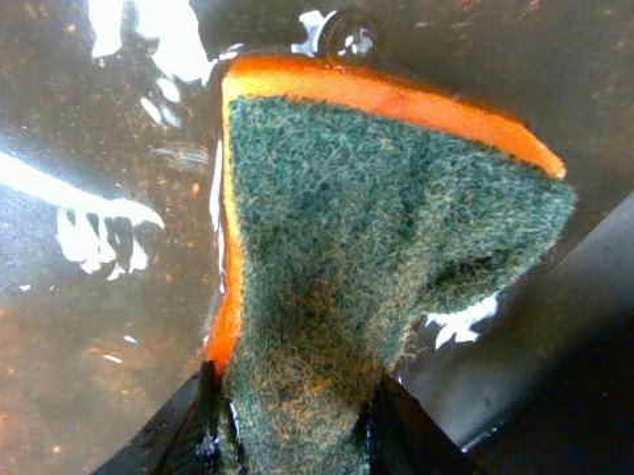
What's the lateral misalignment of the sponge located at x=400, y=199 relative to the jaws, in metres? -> 0.019 metres right
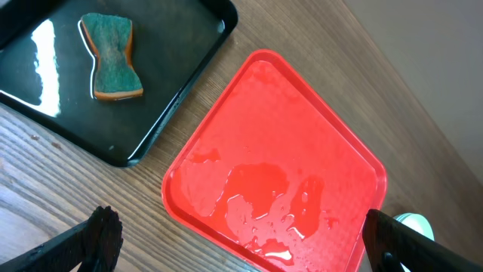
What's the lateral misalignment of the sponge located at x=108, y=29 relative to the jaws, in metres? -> 0.151 metres left
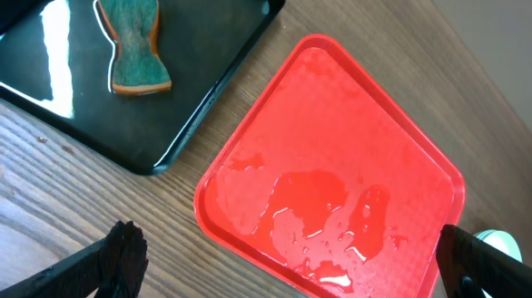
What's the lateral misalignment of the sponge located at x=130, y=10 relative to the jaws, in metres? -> 0.151 metres left
